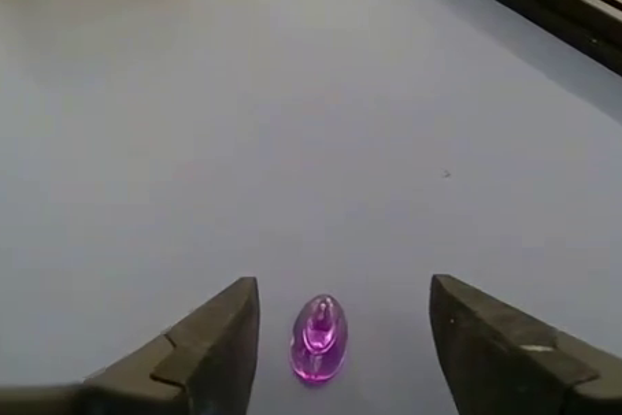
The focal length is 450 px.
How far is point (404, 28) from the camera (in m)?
0.212
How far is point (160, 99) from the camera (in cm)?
17.8
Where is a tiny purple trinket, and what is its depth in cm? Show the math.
Location: (319, 338)
Endpoints: (319, 295), (319, 384)
Apparent size = 384 - 295 = 89 px
Real size: about 2.5 cm
Distance from the camera = focal length * real size / apparent size = 450 * 2.5 / 89 = 12.6 cm
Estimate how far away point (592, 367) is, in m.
0.063
